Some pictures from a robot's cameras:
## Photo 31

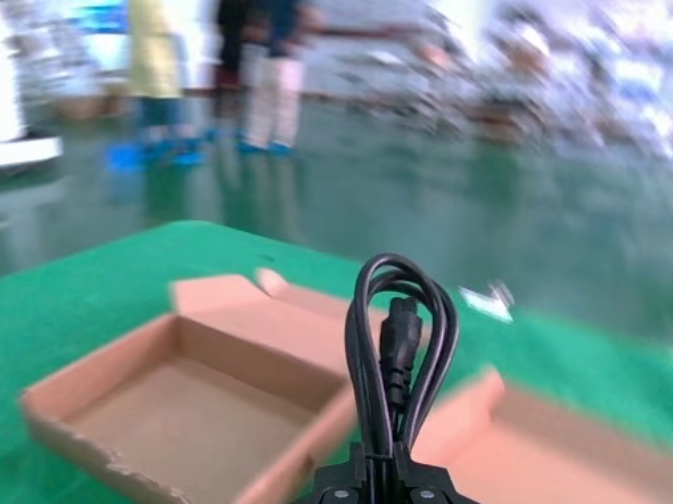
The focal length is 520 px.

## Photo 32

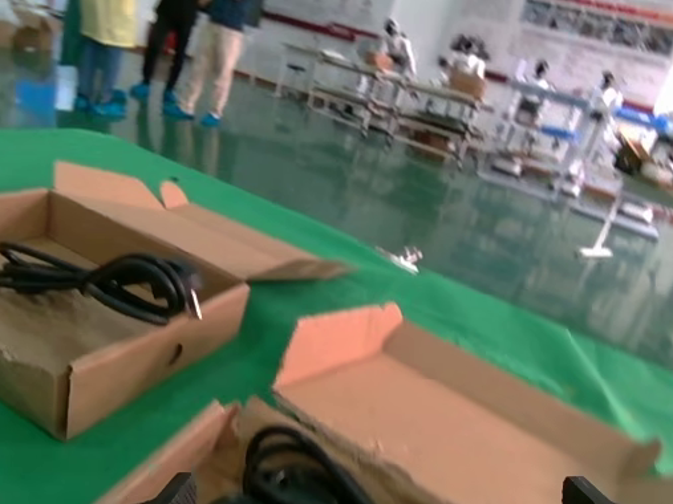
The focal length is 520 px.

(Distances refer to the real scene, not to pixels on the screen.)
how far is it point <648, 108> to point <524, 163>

Straight line: 0.97 metres.

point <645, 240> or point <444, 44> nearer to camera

Should be point <645, 240>.

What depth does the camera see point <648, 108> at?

3.81 metres from the camera.

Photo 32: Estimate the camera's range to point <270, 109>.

Looks like 4.51 metres.

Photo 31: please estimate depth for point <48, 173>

Looks like 3.66 metres.

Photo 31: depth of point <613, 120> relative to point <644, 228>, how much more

The gap is 1.15 metres.

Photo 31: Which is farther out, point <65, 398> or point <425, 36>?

Point <425, 36> is the farther one.

